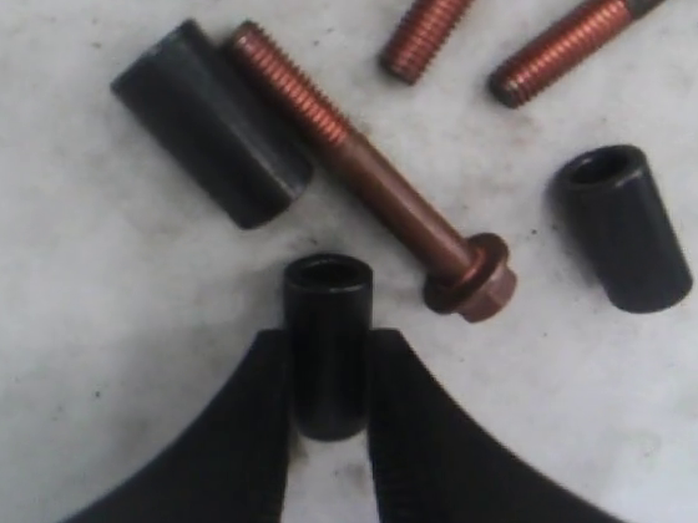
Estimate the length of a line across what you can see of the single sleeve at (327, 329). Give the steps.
True size ~ 3.6 cm
Opposite edges: (327, 253), (327, 441)
Size in pixels = 441 - 253 = 188 px
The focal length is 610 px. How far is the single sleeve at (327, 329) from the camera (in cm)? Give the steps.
Depth = focal length * true size / size in pixels = 610 * 3.6 / 188 = 11.7 cm
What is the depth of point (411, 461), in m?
0.076
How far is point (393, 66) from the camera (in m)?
0.111
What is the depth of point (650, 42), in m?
0.129
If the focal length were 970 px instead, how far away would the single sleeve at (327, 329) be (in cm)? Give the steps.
Depth = focal length * true size / size in pixels = 970 * 3.6 / 188 = 18.6 cm
